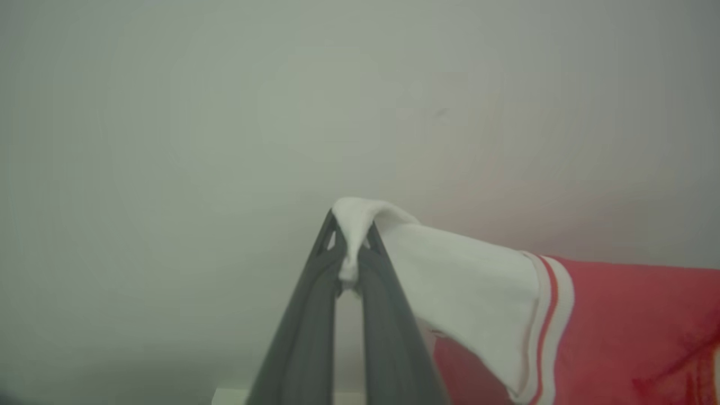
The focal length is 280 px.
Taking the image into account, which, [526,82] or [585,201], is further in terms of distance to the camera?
[585,201]

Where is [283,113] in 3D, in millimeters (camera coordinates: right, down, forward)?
(-67, -73, 250)

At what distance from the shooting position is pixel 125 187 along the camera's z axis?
0.942 feet

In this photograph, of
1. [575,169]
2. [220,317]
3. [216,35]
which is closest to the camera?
[216,35]

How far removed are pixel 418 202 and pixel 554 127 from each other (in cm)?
14.3

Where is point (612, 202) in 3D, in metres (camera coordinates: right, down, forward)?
(0.268, 0.009, 0.277)

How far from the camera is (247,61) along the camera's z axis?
23.3cm

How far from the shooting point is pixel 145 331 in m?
0.359

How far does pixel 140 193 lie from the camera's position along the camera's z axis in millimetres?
290

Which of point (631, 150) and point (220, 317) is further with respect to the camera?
point (220, 317)

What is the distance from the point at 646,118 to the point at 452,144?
0.628 ft

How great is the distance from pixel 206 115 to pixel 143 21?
8.7cm

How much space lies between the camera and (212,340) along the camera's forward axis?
0.372 m

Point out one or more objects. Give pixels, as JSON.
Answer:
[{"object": "garment", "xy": [619, 326]}]

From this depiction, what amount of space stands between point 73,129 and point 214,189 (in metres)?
0.148

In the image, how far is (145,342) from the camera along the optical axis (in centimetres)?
36.5

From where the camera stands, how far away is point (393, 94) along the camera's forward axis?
24.1 centimetres

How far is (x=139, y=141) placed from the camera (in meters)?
0.265
